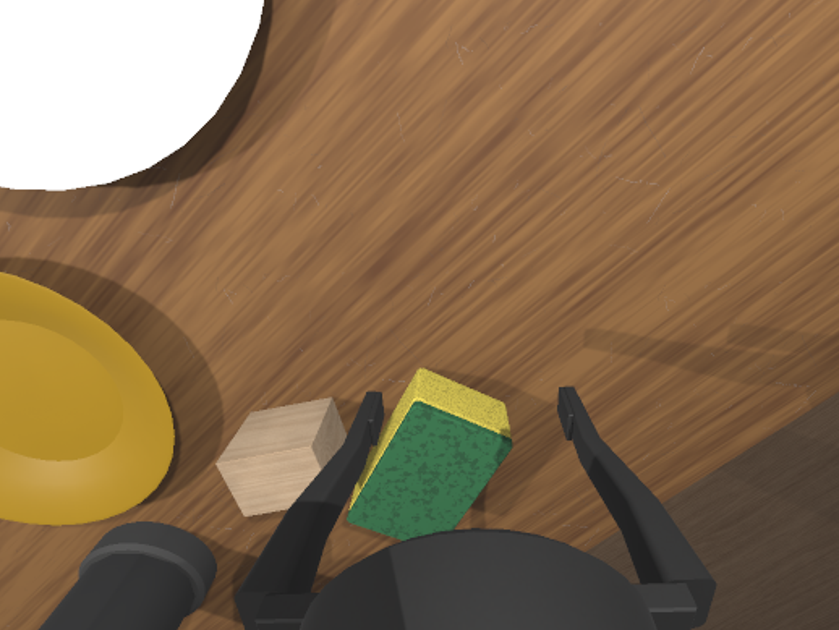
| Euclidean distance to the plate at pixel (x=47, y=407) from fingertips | 29cm |
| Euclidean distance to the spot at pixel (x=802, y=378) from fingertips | 26cm |
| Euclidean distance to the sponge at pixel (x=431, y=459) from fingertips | 10cm |
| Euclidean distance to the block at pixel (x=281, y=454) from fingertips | 14cm |
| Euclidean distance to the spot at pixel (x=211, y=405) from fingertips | 21cm |
